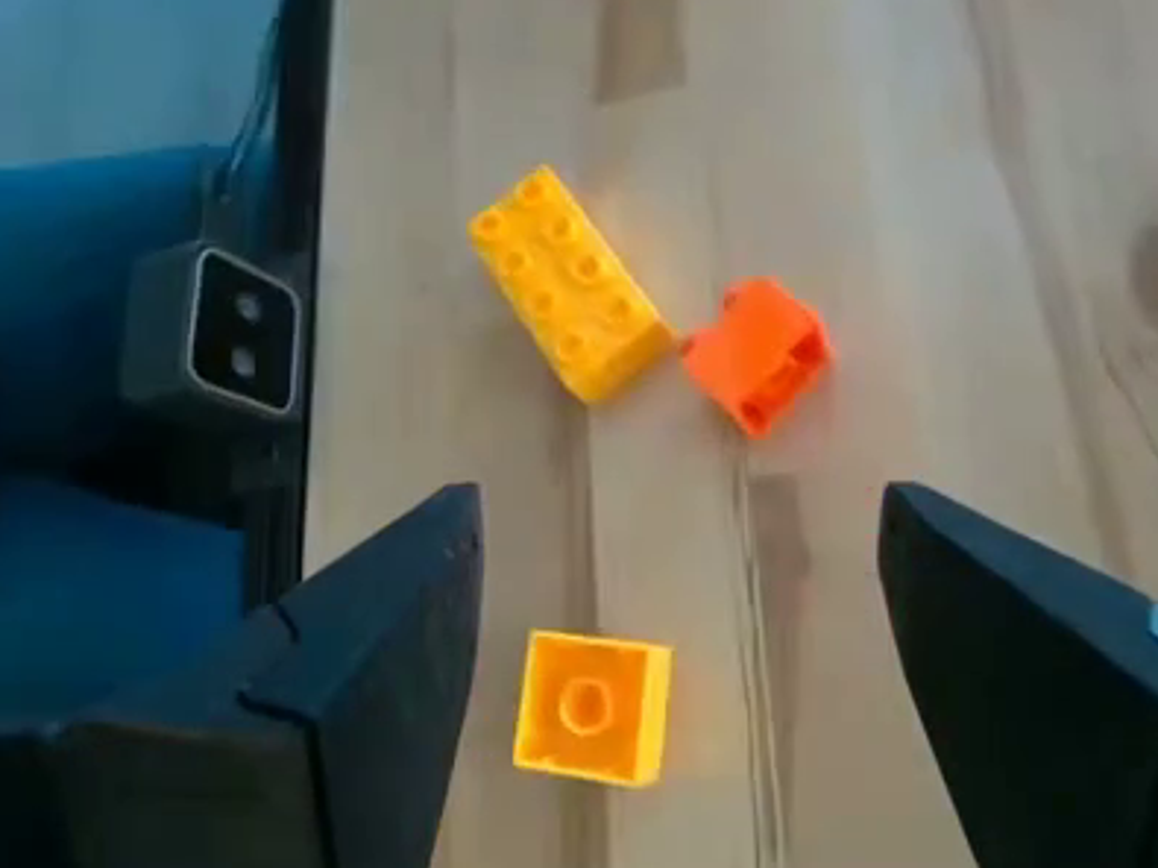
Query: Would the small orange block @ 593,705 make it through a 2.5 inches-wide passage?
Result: Yes
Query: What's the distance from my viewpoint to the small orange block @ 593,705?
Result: ~9.1 inches
